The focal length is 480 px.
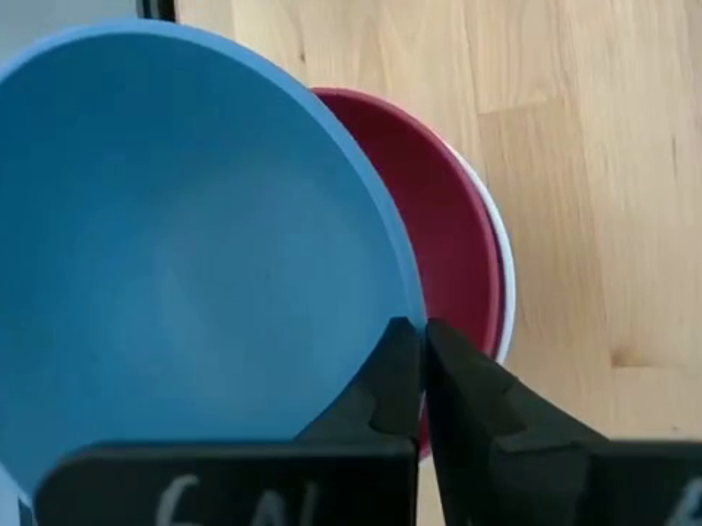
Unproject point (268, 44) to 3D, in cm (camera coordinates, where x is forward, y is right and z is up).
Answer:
(28.5, -4.9, 13.1)

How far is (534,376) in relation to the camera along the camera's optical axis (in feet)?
0.73

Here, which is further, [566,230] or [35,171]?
[566,230]

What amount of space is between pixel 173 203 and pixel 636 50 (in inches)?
8.07

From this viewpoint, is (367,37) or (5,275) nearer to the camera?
(5,275)

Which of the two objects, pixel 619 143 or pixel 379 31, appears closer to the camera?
pixel 619 143

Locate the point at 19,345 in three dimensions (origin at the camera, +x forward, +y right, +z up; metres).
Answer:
(0.148, -0.100, -0.025)

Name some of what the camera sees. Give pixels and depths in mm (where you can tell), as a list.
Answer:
- magenta-pink bowl (457,250)
- blue bowl (165,250): 156 mm

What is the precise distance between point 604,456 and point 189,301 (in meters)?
0.14

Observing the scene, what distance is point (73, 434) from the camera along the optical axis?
0.15m

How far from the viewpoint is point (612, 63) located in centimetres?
20.6

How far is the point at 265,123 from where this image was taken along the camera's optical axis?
12.5 centimetres

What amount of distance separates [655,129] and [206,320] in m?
0.20

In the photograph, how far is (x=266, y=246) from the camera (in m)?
0.14

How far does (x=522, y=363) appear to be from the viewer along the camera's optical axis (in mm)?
226

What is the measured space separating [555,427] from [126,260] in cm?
14.0

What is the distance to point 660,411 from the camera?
20.0cm

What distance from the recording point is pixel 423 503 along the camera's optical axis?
0.25 m
